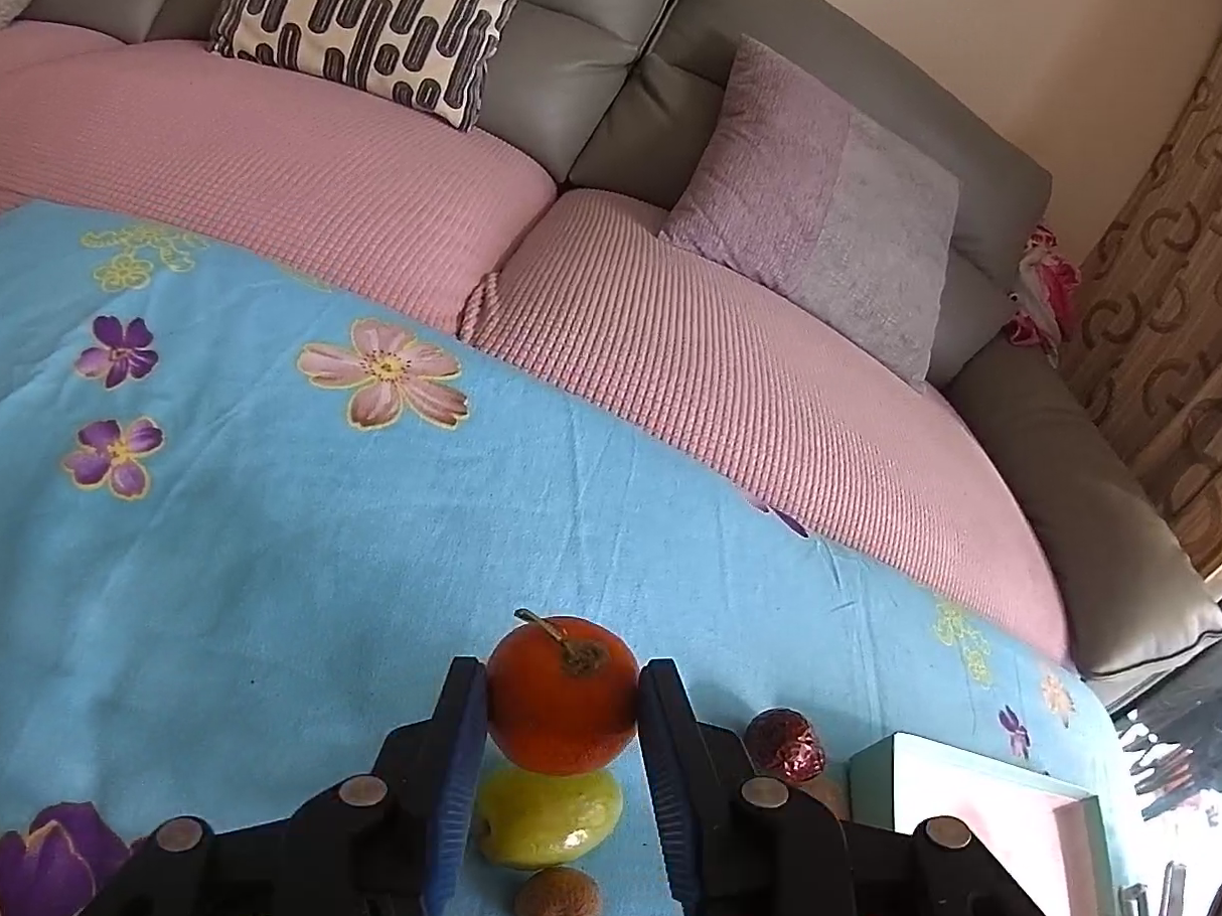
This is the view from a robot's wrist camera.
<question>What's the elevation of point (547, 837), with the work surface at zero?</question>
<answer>Its height is 2.2 centimetres.</answer>
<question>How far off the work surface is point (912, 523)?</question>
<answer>It's 0.0 centimetres up.</answer>
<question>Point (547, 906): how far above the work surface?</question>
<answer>It's 1.5 centimetres up.</answer>
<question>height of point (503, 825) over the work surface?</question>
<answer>Its height is 2.0 centimetres.</answer>
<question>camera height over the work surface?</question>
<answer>It's 19.5 centimetres up.</answer>
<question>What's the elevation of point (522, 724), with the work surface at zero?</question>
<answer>Its height is 9.2 centimetres.</answer>
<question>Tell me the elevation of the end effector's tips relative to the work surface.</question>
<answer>The drop is 8.5 centimetres.</answer>
